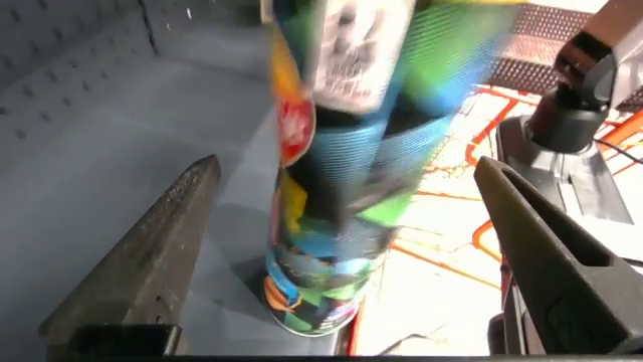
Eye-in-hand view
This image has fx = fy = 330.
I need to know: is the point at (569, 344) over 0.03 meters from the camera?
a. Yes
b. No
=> a. Yes
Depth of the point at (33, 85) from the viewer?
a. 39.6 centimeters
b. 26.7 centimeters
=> b. 26.7 centimeters
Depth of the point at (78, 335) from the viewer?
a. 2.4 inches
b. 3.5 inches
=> a. 2.4 inches
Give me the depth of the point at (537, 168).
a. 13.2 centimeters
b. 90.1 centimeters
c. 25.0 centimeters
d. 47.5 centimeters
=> d. 47.5 centimeters
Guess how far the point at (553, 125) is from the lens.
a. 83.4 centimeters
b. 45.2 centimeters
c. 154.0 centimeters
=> b. 45.2 centimeters
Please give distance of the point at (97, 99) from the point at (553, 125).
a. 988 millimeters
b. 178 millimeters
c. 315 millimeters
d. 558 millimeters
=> d. 558 millimeters
